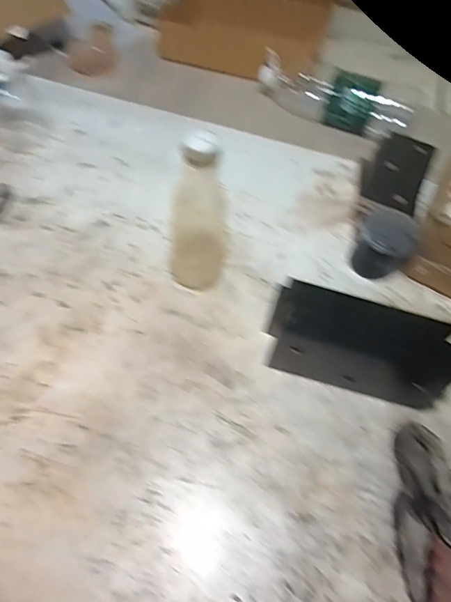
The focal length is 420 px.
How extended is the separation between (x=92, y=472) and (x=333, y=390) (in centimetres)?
30.5

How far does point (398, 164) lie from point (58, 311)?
0.609 m

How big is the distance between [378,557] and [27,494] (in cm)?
37.7

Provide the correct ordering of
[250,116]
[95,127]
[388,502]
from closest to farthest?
[388,502] < [95,127] < [250,116]

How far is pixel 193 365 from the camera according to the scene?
54.2cm

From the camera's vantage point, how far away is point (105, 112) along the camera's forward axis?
0.854m

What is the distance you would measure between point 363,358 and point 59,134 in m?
0.691

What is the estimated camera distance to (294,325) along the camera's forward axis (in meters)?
0.533

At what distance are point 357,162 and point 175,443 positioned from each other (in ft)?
2.080

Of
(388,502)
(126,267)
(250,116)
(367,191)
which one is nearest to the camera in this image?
(388,502)

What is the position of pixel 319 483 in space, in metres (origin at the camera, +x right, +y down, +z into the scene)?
(0.107, 0.206, 0.472)

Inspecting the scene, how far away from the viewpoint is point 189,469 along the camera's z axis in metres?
0.468

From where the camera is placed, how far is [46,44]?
0.967m

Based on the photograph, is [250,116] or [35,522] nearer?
[35,522]

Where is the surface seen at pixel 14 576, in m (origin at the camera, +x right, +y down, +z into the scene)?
(-0.203, 0.266, 0.402)

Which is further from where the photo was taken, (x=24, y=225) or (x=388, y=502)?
(x=24, y=225)

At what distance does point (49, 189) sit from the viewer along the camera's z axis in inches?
28.09

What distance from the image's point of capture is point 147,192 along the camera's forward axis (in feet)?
2.491

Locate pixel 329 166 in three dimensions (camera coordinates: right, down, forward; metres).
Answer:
(0.201, -0.260, 0.805)

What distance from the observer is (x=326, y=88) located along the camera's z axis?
33.00 inches

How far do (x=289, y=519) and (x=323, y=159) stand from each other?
64.6 cm

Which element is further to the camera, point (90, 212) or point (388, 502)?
point (90, 212)

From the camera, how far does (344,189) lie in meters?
0.770
